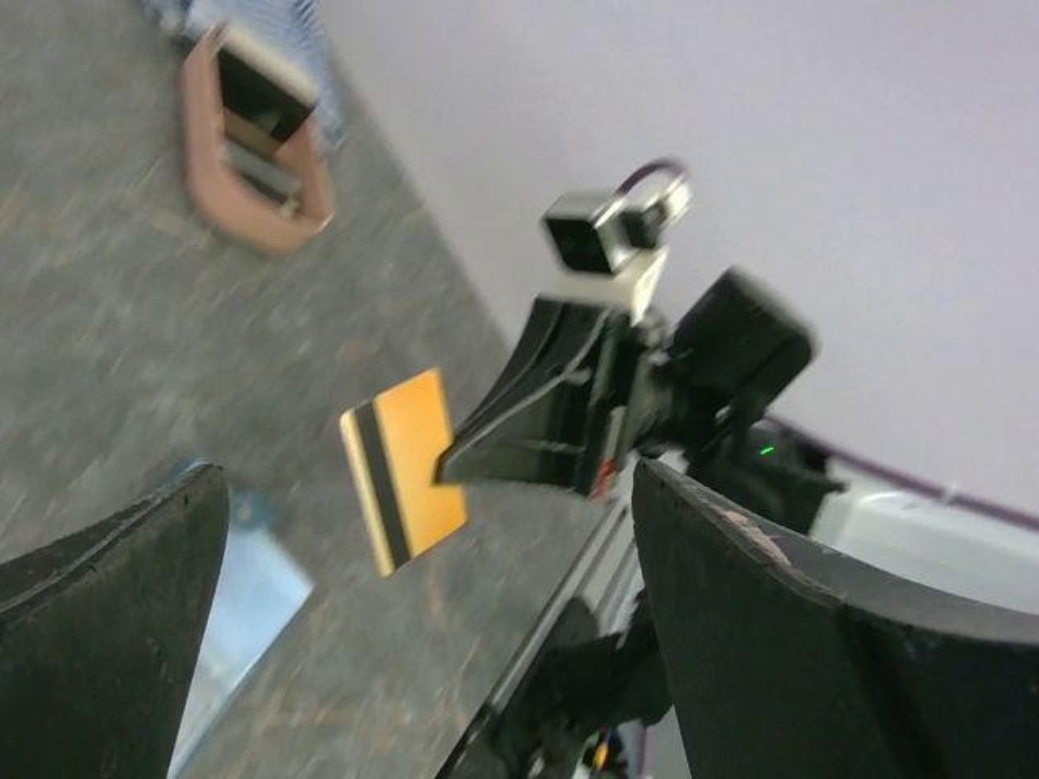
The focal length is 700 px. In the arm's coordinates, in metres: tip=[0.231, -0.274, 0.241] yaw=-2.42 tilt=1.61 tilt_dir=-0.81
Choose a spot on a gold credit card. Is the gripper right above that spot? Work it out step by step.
Gold credit card: pixel (393, 430)
Going straight down, the gripper lands at: (0, 730)
Error right in the picture ≈ 0.074 m
Error up in the picture ≈ 0.112 m
Picture right, in the arm's axes = (cos(yaw), sin(yaw)) = (cos(-2.42), sin(-2.42)) = (-0.751, -0.661)
Picture up, in the arm's axes = (-sin(yaw), cos(yaw)) = (0.661, -0.751)
Move = error right · picture right + error up · picture up = 0.074 · (-0.751, -0.661) + 0.112 · (0.661, -0.751) = (0.018, -0.133) m
New position = tip + move = (0.231, -0.274) + (0.018, -0.133) = (0.249, -0.407) m
Distance to move = √(0.018² + (-0.133)²) = 0.134 m
Lined up (within 0.02 m)? 0.134 ≥ 0.02, so no
